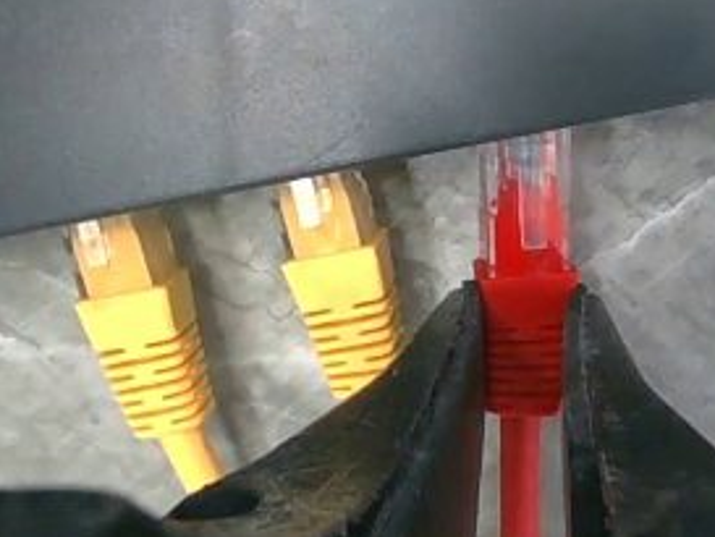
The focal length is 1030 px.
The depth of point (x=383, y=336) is 14.8cm.
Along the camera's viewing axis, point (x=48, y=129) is 13.4cm out.
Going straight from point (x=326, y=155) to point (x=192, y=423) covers 4.9cm.
